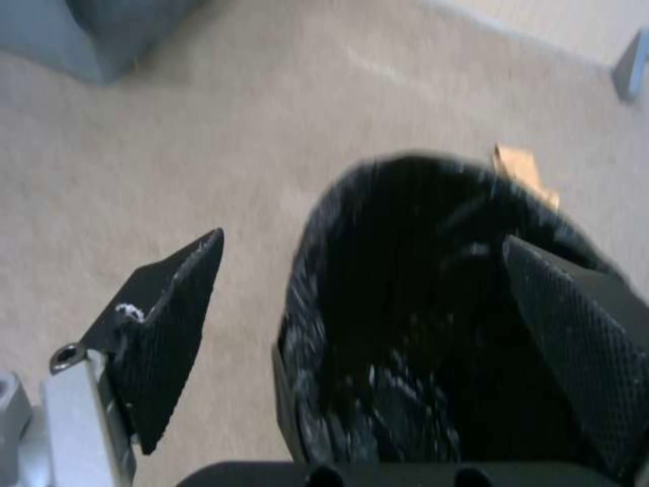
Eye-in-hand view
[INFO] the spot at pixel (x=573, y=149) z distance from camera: 782 mm
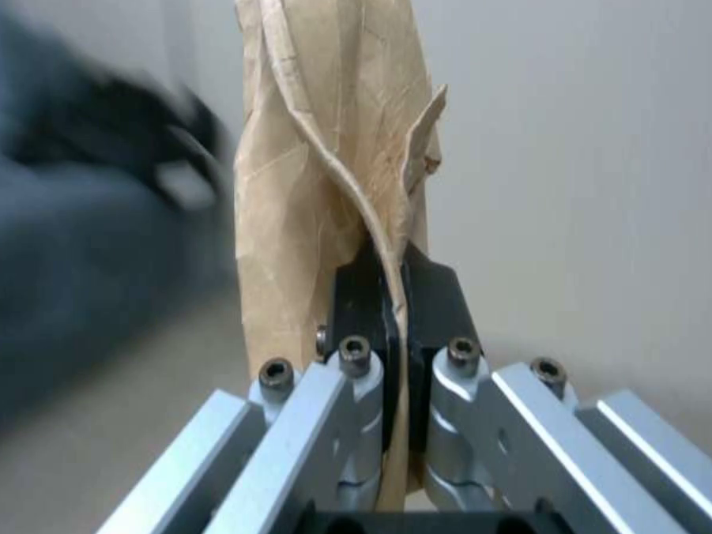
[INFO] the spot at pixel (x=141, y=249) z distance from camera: 758 mm
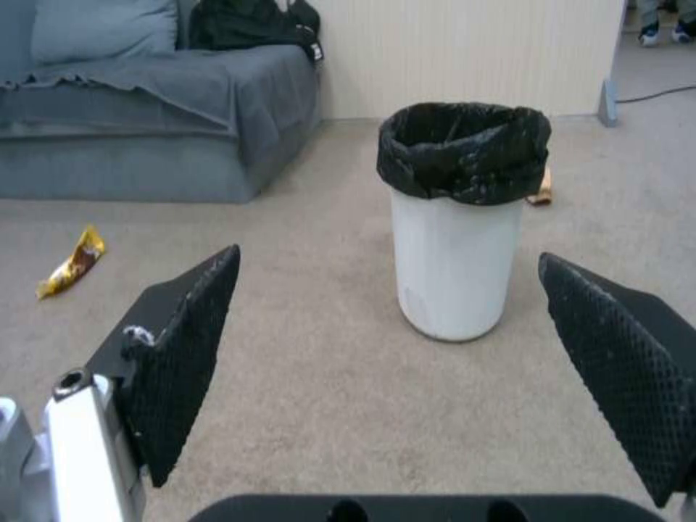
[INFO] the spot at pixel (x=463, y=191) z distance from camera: 470 mm
